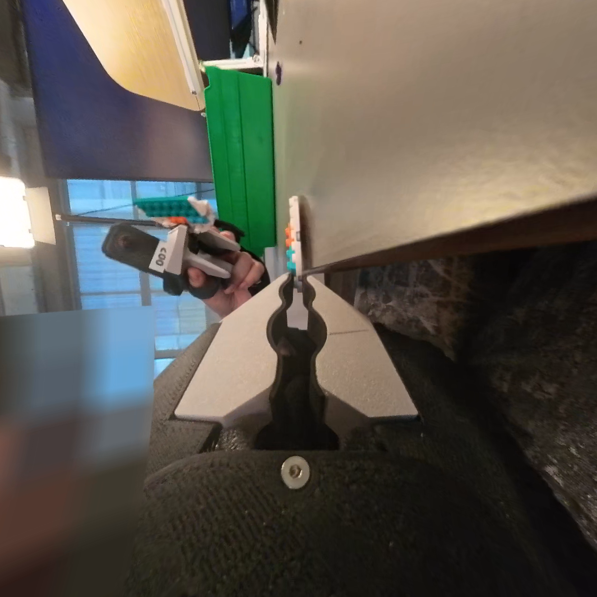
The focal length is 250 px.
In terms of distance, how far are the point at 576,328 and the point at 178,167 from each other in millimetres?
1651

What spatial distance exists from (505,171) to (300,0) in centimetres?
18.0

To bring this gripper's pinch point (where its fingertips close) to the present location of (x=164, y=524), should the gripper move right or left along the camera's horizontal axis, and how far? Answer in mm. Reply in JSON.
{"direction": "left", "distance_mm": 23}

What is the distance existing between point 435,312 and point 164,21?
2.269 ft

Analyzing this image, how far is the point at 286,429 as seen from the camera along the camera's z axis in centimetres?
22.0

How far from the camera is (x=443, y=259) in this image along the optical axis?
28.3 centimetres

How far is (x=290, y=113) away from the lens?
19.4 centimetres

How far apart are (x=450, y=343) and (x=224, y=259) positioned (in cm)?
26.0

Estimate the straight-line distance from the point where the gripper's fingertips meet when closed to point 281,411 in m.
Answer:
0.144

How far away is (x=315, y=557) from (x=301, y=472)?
0.044 feet

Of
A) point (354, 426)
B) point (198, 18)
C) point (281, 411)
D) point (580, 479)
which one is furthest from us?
point (198, 18)

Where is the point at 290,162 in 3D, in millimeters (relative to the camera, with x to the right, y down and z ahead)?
(-7, -113, 209)

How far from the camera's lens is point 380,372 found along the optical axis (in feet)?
0.249

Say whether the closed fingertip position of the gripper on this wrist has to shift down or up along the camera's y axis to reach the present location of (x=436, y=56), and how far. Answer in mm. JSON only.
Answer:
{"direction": "up", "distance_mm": 21}

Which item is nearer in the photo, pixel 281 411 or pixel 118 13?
pixel 281 411

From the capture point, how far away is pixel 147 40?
19.89 inches

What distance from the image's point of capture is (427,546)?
0.135ft

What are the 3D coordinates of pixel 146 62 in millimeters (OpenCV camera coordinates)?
(-335, -520, 552)

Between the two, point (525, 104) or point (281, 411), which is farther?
point (281, 411)

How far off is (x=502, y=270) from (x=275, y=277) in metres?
0.355

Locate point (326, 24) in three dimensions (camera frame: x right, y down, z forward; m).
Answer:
(0.010, -0.098, 0.089)

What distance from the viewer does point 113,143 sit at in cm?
130.9

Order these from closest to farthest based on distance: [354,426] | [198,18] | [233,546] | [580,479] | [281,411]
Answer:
[233,546]
[354,426]
[580,479]
[281,411]
[198,18]

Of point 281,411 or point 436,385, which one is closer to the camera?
point 436,385

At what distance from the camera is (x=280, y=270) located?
0.405 metres

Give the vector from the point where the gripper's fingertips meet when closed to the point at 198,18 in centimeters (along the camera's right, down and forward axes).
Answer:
(-51.5, -143.4, 114.2)

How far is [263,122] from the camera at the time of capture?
0.408 meters
